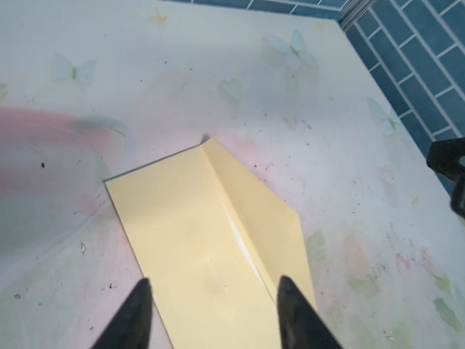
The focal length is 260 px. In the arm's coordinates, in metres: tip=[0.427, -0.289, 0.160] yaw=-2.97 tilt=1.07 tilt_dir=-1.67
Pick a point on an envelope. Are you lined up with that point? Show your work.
Envelope: at (213, 231)
Where the gripper would land if it went straight down: (128, 300)
Error right in the picture ≈ 0.075 m
Error up in the picture ≈ 0.056 m
Picture right, in the arm's axes = (cos(yaw), sin(yaw)) = (cos(-2.97), sin(-2.97)) = (-0.985, -0.171)
Picture up, in the arm's axes = (-sin(yaw), cos(yaw)) = (0.171, -0.985)
Move = error right × picture right + error up × picture up = 0.075 × (-0.985, -0.171) + 0.056 × (0.171, -0.985) = (-0.064, -0.068) m
New position = tip + move = (0.427, -0.289) + (-0.064, -0.068) = (0.363, -0.357) m
Distance to move = √((-0.064)² + (-0.068)²) = 0.093 m
Lined up (within 0.02 m)? 0.093 ≥ 0.02, so no
